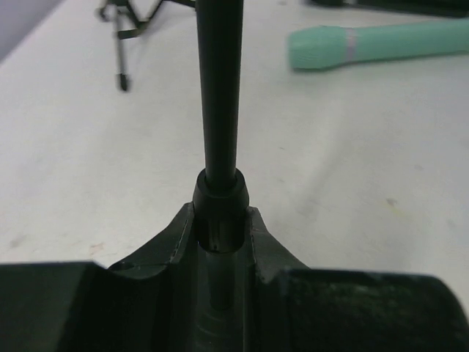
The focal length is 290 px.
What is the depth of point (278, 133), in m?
0.316
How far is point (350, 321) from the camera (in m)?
0.030
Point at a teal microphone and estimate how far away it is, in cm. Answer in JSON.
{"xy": [316, 48], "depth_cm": 31.2}
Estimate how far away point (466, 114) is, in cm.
28.9
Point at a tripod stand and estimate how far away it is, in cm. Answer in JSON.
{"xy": [135, 20], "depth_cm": 39.2}
